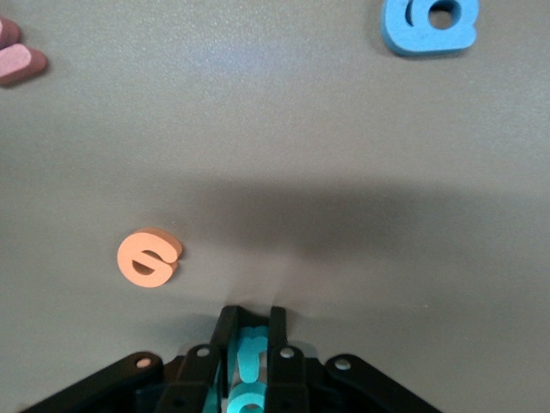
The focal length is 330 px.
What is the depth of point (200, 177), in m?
0.143
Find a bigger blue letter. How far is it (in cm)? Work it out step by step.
Pixel: (429, 25)
Edge pixels: (381, 28), (474, 28)
Size in the image = 474 - 381 = 93 px
Actual size ≈ 3.3 cm
Depth = focal length · actual size / size in the image = 330 · 3.3 / 93 = 11.7 cm
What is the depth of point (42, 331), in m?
0.163
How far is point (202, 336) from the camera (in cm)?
16.1
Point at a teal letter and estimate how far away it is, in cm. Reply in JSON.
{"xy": [252, 353], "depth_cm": 15.1}
